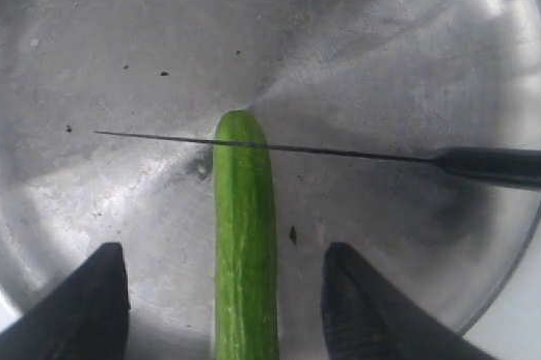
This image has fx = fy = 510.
**What movement along the gripper's own three axes takes its tips to the steel plate at (383, 36) in millimetres? Reply in plain English.**
Shift 72 millimeters right, 36 millimeters up and 132 millimeters forward.

**how much sideways and how much vertical for the gripper to target the green vegetable at (247, 342)
(in millimetres) Reply in plain English.**
Roughly 8 millimeters right and 60 millimeters down.

**how far ahead of the gripper tips is the green vegetable at (247, 342) along its axis
(in millimetres) Reply in plain English.**
Something like 47 millimeters.

